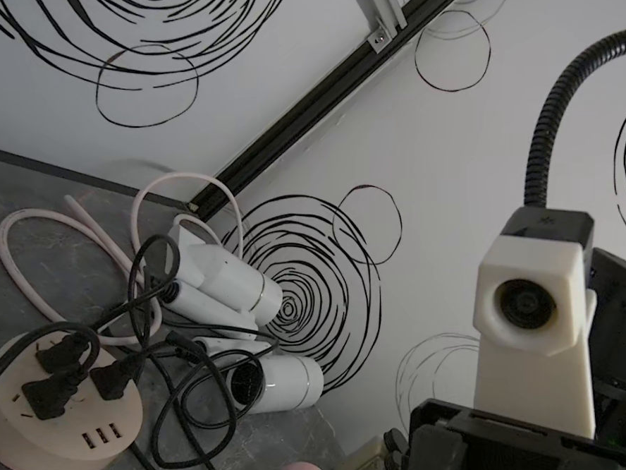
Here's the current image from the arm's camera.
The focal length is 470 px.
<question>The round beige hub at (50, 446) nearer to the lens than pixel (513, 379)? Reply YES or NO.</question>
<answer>NO</answer>
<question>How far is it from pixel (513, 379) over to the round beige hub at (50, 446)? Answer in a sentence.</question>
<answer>My estimate is 0.326 metres.</answer>
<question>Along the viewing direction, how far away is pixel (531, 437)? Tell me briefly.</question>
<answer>About 0.163 metres from the camera.</answer>
